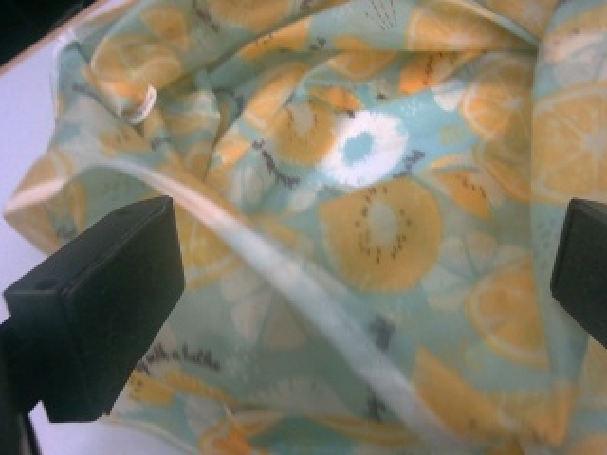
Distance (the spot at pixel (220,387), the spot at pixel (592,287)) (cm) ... 10.3
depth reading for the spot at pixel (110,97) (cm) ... 18.7
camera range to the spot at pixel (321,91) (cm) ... 20.7
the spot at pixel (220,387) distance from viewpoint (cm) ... 12.7
